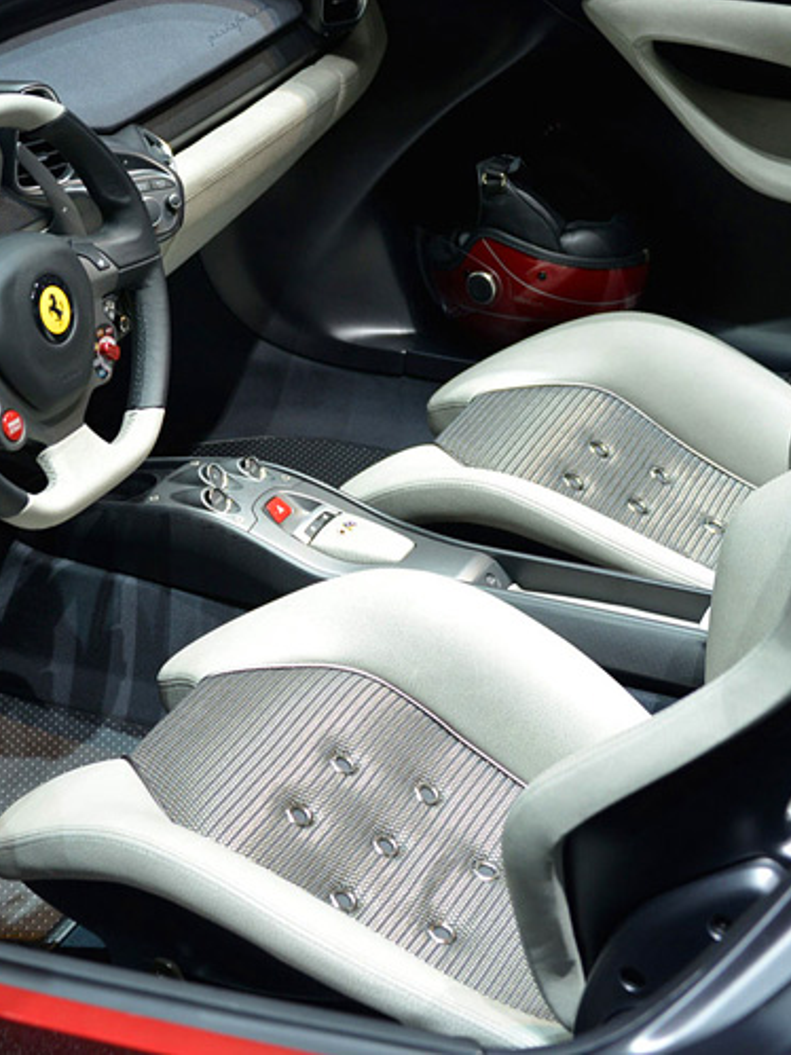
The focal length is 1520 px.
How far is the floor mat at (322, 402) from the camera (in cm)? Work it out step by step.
Edge pixels: (215, 425), (429, 436)
True size ~ 35.2 cm
Apparent size = sqrt((429 - 215)**2 + (436 - 425)**2) = 214 px
Depth = focal length * true size / apparent size = 1520 * 35.2 / 214 = 250.0 cm
